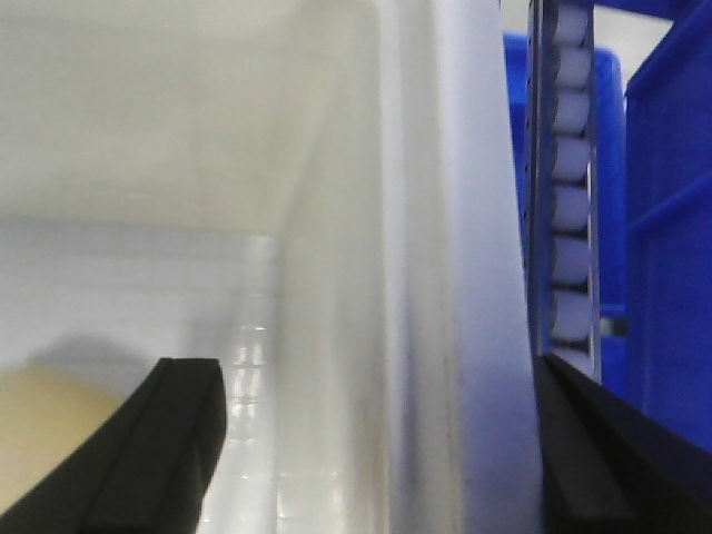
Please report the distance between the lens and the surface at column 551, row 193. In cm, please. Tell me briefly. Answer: Roughly 35.9 cm from the viewpoint.
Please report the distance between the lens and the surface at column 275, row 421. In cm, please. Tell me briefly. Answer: Roughly 30.5 cm from the viewpoint.
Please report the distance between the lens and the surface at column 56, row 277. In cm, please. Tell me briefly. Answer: Roughly 30.8 cm from the viewpoint.
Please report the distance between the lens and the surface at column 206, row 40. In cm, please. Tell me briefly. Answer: Roughly 19.1 cm from the viewpoint.
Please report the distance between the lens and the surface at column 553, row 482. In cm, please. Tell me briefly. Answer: Roughly 8.5 cm from the viewpoint.
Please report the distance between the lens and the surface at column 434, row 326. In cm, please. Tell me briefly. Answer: Roughly 11.9 cm from the viewpoint.
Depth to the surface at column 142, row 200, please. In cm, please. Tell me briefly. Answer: About 28.5 cm.
